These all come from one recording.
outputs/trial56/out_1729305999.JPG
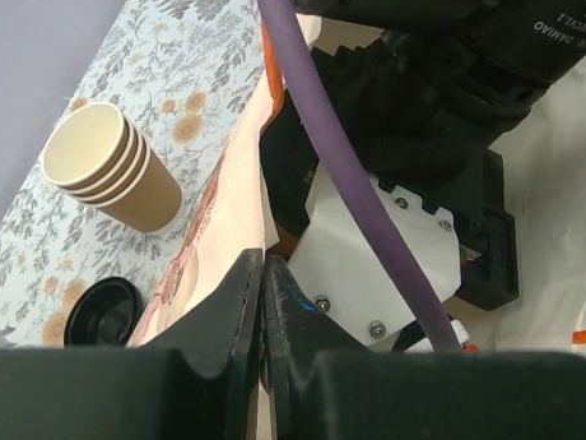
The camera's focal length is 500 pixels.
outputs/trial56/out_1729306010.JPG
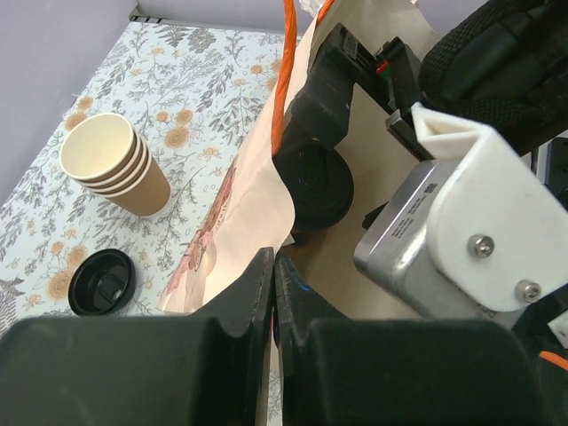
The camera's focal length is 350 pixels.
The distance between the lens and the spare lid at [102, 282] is 0.447 m.
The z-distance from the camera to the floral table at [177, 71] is 0.603 m.
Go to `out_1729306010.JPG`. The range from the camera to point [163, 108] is 0.570 m.
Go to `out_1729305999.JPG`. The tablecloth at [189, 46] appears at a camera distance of 0.657 m.
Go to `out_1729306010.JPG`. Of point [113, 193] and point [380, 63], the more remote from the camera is point [113, 193].
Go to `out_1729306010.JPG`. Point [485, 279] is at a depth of 0.083 m.
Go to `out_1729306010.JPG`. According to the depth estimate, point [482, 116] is 0.132 m from the camera.
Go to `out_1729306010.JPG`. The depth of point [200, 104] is 0.560 m.
